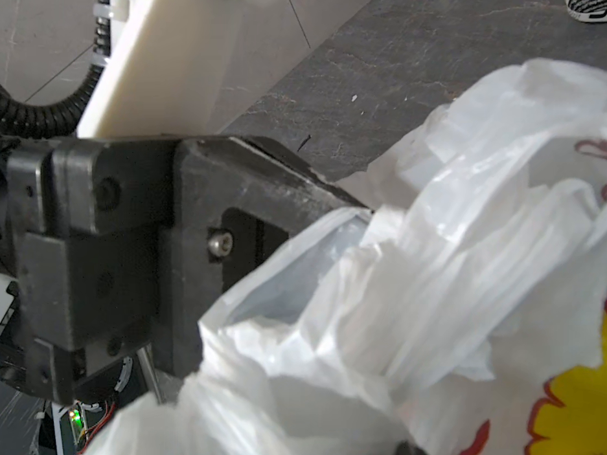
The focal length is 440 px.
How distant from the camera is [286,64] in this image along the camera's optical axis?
736 millimetres

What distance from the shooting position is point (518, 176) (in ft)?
0.292

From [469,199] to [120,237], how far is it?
8.4cm

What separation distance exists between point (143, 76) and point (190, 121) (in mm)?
22

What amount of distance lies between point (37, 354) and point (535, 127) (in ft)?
0.436

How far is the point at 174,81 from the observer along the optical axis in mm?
121

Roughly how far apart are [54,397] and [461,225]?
11.4 centimetres

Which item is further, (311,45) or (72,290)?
(311,45)

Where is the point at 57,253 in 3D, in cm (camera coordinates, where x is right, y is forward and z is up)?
(-5.9, 10.2, -0.6)

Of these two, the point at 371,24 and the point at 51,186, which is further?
the point at 371,24

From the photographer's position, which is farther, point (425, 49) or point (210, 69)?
point (425, 49)

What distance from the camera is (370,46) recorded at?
606mm

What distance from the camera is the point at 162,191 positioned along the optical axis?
0.115 m

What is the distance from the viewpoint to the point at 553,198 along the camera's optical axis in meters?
0.086

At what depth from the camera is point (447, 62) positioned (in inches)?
20.61

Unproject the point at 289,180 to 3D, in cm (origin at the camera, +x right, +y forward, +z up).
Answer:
(-0.4, 11.2, 1.2)

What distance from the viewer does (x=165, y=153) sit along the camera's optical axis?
115 mm

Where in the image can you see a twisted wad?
(221, 386)

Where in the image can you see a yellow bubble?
(606,400)
